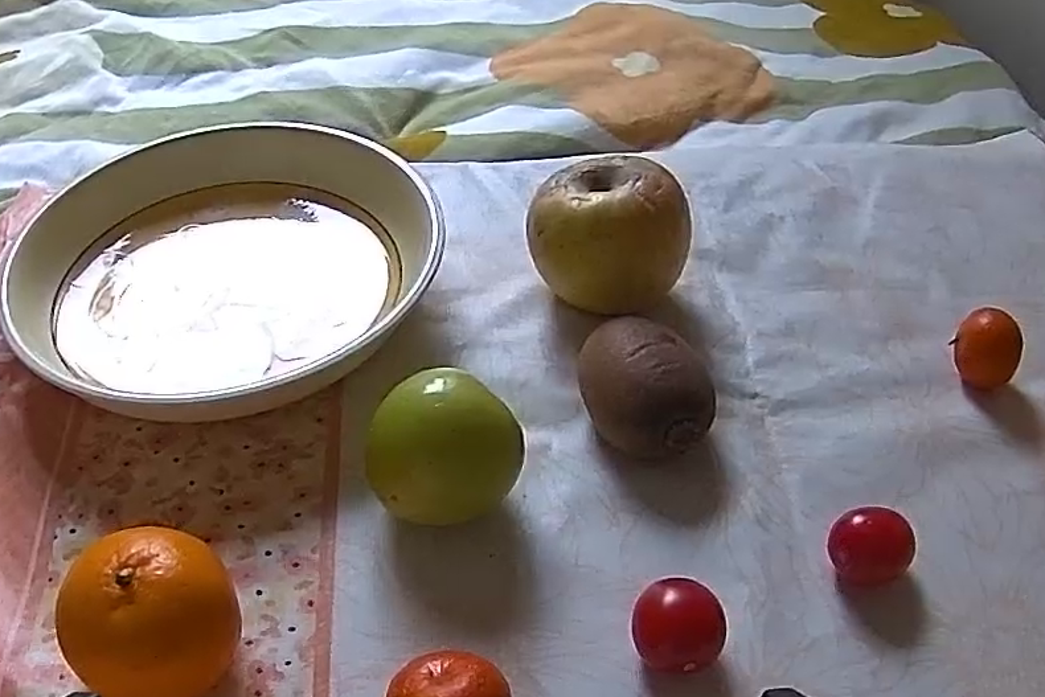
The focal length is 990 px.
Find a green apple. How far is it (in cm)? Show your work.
Pixel: (446, 446)
Opposite edges: (364, 447), (525, 447)
Apparent span = 525 − 364 = 161 px
Real span ≈ 5.7 cm
Depth = focal length × real span ÷ apparent span = 990 × 5.7 ÷ 161 = 35.0 cm
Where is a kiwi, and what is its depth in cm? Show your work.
Pixel: (647, 386)
Opposite edges: (620, 317), (672, 457)
Apparent span = √((672 − 620)² + (457 − 317)²) = 149 px
Real span ≈ 6.0 cm
Depth = focal length × real span ÷ apparent span = 990 × 6.0 ÷ 149 = 39.9 cm
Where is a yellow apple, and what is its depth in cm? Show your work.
Pixel: (607, 228)
Opposite edges: (527, 236), (692, 236)
Apparent span = 692 − 527 = 165 px
Real span ≈ 7.3 cm
Depth = focal length × real span ÷ apparent span = 990 × 7.3 ÷ 165 = 43.8 cm
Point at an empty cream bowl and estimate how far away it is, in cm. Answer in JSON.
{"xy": [221, 274], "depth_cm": 45.3}
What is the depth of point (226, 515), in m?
0.373
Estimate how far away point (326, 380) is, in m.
0.385
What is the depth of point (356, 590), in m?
0.351
